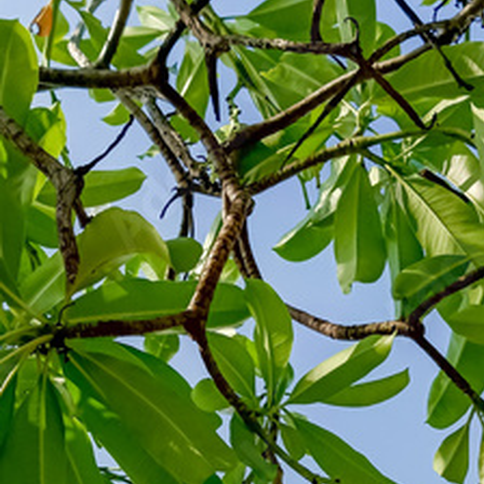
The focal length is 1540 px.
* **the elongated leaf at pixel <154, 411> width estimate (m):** 0.05
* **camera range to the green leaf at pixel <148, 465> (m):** 1.09
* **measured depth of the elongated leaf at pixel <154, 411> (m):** 1.06
